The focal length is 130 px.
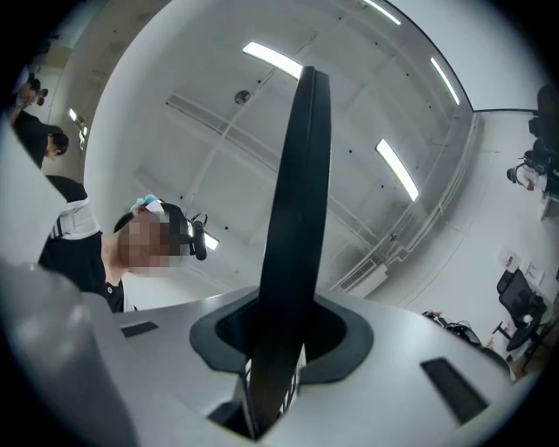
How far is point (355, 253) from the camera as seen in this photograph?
2.796m

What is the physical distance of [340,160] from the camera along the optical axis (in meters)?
2.231

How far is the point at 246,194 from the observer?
7.475 ft

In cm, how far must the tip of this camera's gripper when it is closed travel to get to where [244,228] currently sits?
250.1

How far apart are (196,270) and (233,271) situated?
912 millimetres

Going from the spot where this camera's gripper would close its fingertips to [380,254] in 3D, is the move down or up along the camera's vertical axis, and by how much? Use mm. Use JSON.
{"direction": "down", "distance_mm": 625}

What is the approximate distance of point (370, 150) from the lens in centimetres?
215.2

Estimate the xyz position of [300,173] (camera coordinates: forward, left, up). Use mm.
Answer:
(82, -11, 33)

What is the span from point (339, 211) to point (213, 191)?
7.910 feet

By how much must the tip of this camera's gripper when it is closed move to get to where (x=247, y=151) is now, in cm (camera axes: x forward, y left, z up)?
(185.3, 58.2, 122.6)

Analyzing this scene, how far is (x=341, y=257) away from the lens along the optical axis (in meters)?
2.823

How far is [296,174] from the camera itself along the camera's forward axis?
0.083 meters

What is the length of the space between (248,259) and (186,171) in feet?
7.099

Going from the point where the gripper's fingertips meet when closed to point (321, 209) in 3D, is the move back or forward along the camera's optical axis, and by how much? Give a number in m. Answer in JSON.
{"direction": "back", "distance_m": 0.024}

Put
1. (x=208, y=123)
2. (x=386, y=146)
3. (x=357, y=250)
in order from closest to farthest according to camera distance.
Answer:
1. (x=386, y=146)
2. (x=208, y=123)
3. (x=357, y=250)

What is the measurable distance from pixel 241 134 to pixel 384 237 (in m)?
3.124

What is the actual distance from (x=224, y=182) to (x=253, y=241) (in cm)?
126.3

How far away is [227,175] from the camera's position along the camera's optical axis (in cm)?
214.2

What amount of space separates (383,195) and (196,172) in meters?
3.821

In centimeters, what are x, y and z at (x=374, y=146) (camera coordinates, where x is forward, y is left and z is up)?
(211.9, -181.5, 154.7)

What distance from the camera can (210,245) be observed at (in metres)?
1.928

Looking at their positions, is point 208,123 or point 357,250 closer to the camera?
point 208,123

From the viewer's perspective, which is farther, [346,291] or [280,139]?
[346,291]

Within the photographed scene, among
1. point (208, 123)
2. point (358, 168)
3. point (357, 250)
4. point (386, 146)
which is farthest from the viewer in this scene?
point (357, 250)

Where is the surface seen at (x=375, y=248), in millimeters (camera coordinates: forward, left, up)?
(2151, -1700, -469)

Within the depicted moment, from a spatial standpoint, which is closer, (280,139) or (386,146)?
(386,146)

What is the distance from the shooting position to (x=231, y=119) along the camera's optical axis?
5.946ft
